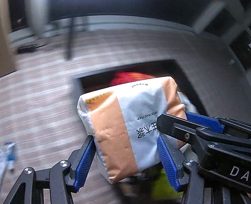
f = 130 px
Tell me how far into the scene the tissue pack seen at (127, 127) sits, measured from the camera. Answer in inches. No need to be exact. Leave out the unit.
4
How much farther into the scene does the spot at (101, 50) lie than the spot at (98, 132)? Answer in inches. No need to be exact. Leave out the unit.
10
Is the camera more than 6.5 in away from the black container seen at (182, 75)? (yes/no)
yes
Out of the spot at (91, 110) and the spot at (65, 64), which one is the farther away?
spot at (65, 64)
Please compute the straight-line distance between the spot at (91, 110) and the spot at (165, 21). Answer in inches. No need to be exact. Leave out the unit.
26
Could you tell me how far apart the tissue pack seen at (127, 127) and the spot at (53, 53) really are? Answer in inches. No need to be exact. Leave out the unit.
12
